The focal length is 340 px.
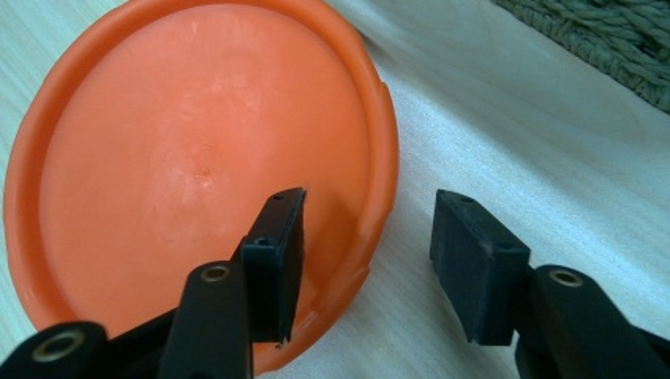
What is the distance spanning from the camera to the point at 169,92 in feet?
0.450

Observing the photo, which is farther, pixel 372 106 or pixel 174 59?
pixel 174 59

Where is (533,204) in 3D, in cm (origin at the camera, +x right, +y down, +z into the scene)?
(6.6, 0.5, 11.3)

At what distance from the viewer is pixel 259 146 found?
0.418 ft

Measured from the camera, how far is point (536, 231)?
0.111m

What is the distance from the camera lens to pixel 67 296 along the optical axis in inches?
4.92

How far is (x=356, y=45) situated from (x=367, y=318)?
9.2 cm

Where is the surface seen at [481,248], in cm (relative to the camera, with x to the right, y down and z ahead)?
(3.1, 1.2, 7.1)

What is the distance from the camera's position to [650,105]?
0.112 m

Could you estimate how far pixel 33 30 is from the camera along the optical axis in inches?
7.01

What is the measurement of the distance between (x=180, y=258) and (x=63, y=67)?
9.1 cm

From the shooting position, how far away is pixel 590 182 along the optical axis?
0.111 m

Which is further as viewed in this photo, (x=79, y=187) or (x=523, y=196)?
(x=79, y=187)

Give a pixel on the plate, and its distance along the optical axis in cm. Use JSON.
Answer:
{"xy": [190, 172], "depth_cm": 13.2}

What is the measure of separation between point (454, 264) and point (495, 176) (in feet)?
0.158

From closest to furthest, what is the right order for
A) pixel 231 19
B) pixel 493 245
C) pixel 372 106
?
1. pixel 493 245
2. pixel 372 106
3. pixel 231 19

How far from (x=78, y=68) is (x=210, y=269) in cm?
12.5

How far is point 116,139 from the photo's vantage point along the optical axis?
13.7 cm
